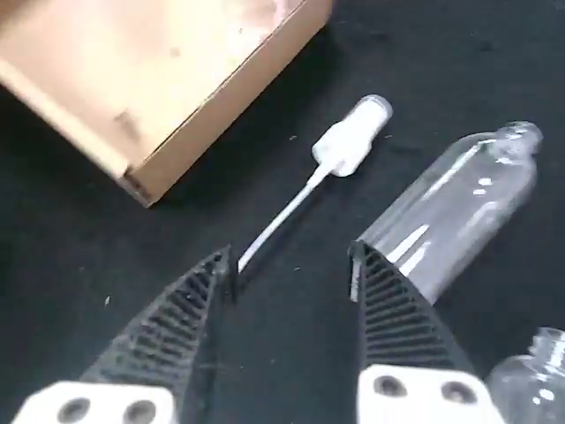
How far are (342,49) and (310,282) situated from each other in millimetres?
132

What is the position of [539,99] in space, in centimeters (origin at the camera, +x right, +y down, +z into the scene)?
(14.9, -6.3, 22.7)

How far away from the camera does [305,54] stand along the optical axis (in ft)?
0.747

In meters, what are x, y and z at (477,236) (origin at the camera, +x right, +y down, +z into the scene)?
(0.092, 0.012, 0.184)

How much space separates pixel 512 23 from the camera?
0.239 m

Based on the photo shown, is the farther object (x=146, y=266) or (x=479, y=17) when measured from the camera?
(x=479, y=17)

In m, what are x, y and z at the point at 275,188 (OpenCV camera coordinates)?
(-0.001, -0.011, 0.207)

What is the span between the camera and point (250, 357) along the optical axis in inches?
7.40

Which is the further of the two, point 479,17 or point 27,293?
point 479,17

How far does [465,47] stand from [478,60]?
0.011 metres

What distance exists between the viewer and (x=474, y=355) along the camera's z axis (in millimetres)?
193

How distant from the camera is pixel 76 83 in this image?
21.6 centimetres

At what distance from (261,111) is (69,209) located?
11.0 centimetres

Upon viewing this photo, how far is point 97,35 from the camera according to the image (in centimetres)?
22.4

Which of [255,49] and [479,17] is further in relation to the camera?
[479,17]

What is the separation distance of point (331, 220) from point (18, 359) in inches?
6.33

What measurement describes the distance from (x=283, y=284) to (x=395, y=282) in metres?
0.088

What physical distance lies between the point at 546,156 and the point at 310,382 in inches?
6.84

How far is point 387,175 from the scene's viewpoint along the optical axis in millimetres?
212

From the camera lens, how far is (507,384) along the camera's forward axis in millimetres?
179

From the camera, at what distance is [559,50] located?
236mm
